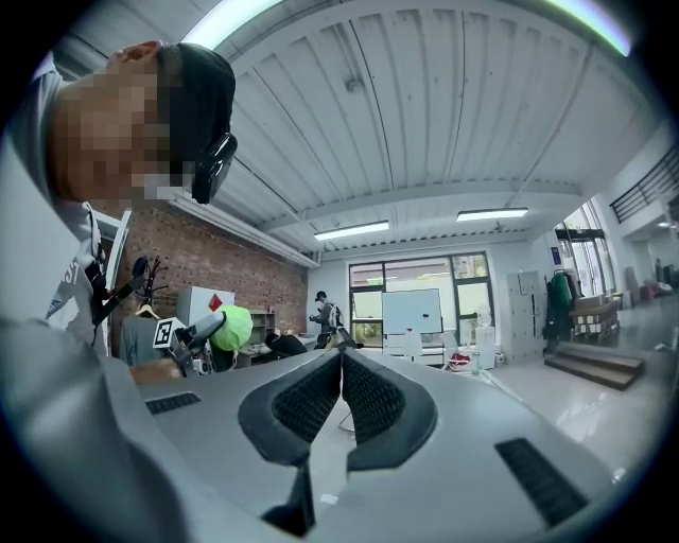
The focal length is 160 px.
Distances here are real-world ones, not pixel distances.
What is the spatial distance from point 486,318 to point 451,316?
2.702ft

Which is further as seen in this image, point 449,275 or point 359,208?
point 449,275

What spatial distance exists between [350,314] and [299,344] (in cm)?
190.2

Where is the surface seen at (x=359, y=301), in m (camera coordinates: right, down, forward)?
(0.473, 0.757, 4.034)

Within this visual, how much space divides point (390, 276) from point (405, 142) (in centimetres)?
301.2

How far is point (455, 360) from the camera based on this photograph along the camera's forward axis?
67.99 inches

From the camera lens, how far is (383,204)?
1.93 metres

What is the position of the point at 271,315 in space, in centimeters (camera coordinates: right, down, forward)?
(-131.7, 82.6, 286.2)

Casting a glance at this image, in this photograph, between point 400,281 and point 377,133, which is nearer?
point 377,133

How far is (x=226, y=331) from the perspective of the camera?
0.844 feet

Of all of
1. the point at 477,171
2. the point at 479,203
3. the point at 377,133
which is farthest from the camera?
the point at 479,203

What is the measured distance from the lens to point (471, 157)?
4.045 feet

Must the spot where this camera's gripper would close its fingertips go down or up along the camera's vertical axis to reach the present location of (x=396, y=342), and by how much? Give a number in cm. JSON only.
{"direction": "down", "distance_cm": 117.6}

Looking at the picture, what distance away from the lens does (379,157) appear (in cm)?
144.4

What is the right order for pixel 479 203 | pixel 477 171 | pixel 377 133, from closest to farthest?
pixel 377 133
pixel 477 171
pixel 479 203

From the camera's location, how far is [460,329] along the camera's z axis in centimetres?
298.3

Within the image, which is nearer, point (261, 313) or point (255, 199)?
point (255, 199)

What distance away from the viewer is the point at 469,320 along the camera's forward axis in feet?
9.69

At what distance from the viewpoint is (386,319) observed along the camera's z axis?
3090mm

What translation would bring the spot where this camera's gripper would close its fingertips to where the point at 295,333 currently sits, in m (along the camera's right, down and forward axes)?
(-1.044, 1.385, 3.445)

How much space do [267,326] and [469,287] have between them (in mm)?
4349

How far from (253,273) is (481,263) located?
16.118 feet

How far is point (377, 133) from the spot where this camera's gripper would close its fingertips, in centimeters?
172.8

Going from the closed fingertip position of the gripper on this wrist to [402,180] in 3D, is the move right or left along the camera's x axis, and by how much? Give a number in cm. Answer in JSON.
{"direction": "right", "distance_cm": 76.8}

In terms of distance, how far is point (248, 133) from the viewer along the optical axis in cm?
109.1

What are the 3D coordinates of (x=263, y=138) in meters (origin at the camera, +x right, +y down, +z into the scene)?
(-0.727, -1.267, 1.178)

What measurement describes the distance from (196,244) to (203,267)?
1.091ft
